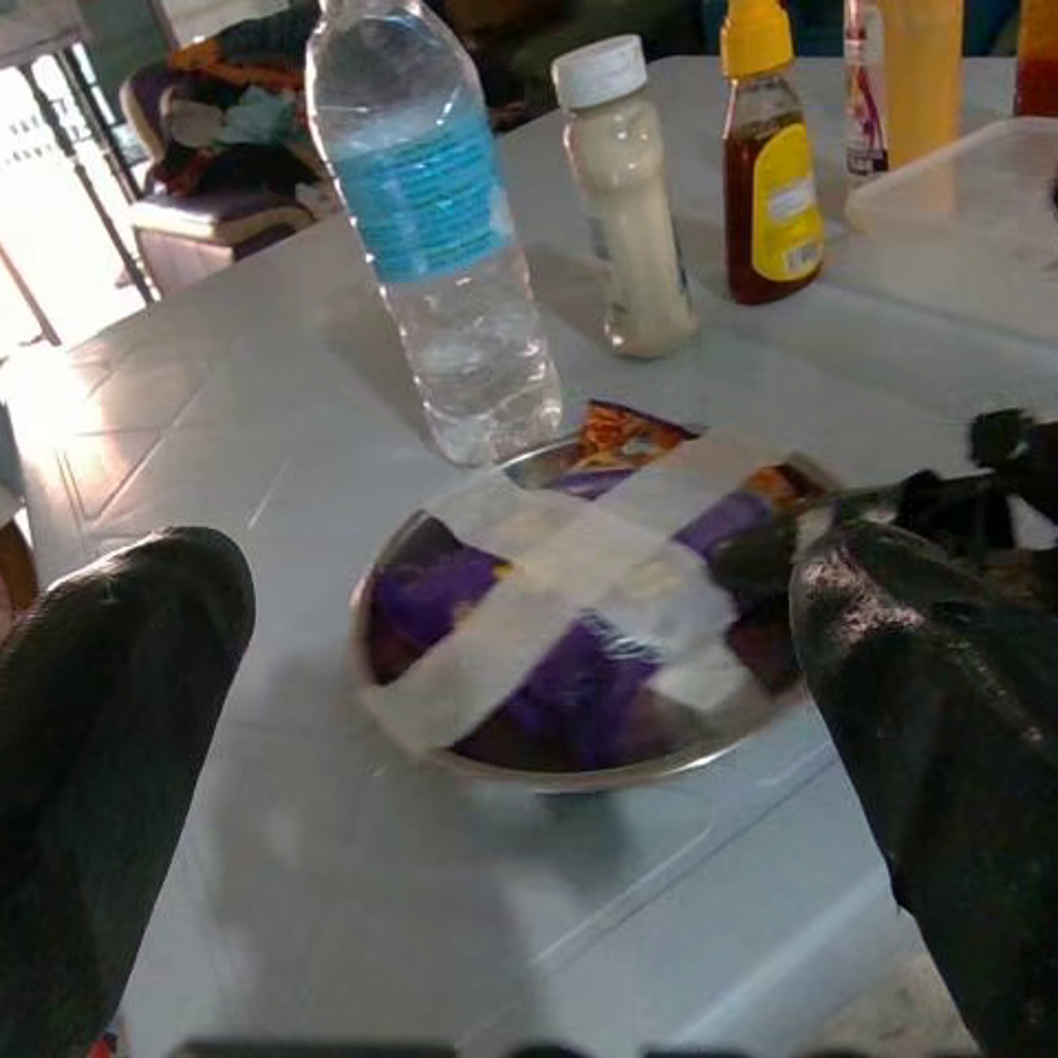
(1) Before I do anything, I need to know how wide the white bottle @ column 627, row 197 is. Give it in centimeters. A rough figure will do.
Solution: 4 centimeters
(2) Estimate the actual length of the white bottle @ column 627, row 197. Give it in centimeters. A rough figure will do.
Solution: 14 centimeters
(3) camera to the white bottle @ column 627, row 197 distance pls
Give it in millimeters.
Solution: 397 millimeters
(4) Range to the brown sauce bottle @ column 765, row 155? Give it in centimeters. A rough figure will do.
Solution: 42 centimeters
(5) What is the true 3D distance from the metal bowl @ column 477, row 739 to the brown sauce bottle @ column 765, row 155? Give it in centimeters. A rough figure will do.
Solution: 33 centimeters
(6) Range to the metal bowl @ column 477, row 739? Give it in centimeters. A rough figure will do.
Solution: 24 centimeters
